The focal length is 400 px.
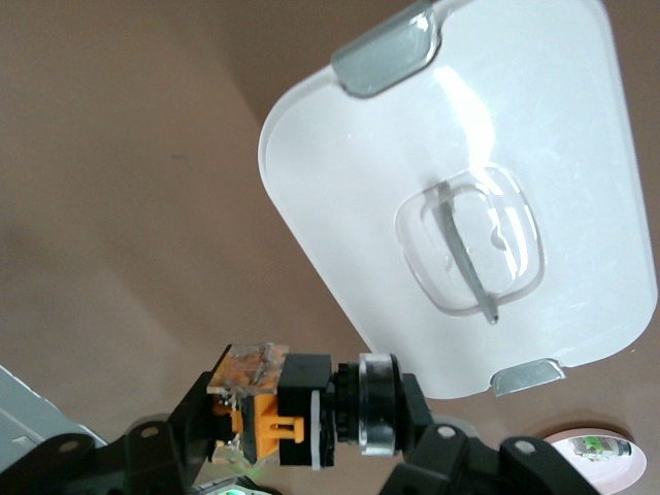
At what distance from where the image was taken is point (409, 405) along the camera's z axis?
0.130 metres

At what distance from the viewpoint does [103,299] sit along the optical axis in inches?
22.52

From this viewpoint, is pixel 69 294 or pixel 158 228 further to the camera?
pixel 69 294

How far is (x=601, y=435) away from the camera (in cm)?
61.0

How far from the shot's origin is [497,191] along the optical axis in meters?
0.283

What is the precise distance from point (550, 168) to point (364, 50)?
0.148 meters

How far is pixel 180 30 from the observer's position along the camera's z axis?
0.383 m

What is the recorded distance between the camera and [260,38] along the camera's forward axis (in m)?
0.381

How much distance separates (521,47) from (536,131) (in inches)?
2.10

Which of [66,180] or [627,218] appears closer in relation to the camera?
[627,218]

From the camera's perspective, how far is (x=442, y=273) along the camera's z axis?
32.2cm

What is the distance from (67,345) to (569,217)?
707 millimetres

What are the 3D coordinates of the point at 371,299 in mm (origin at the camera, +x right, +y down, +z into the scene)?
(32, 40, 339)

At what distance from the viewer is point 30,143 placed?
45.6cm

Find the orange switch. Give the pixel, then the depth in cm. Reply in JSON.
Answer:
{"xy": [294, 408], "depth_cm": 12.6}

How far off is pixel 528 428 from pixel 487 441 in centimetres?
7.2

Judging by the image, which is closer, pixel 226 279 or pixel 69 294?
pixel 226 279

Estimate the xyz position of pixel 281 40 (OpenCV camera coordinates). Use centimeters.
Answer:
(-5.0, -20.2, 38.1)
